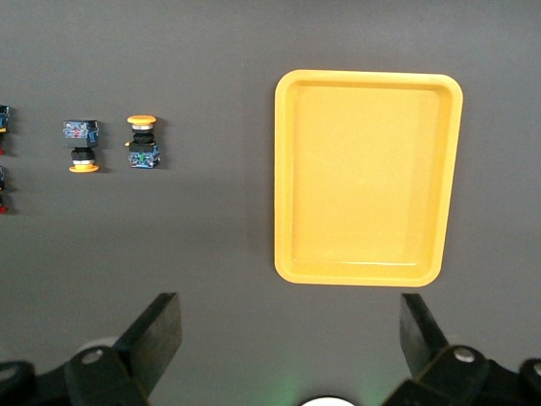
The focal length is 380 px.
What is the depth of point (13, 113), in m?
0.578
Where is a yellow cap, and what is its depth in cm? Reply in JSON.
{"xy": [140, 119], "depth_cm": 55.2}
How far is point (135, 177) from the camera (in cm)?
59.9
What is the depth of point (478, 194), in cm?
59.2
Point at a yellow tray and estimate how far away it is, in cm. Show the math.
Location: (366, 141)
Edge pixels: (362, 284), (369, 73)
Size in pixels = √((369 - 362)² + (284 - 73)²) = 211 px
True size ≈ 32.8 cm
Depth = focal length · true size / size in pixels = 380 · 32.8 / 211 = 59.1 cm
